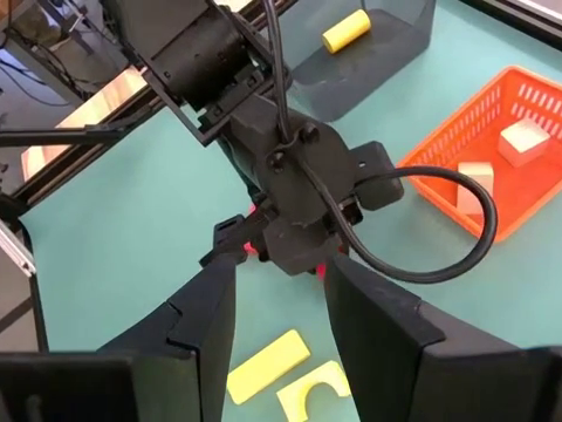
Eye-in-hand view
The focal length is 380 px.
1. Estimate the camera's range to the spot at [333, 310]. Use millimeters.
It's 100 mm away.
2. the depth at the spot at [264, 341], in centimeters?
I'd say 40.8 cm.
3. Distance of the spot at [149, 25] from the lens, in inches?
It's about 9.2 in away.
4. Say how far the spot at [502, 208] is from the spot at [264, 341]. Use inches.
My estimate is 10.8 in.
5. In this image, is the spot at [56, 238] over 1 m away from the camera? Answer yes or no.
No.
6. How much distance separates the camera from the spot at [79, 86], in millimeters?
I'd say 1655 mm.
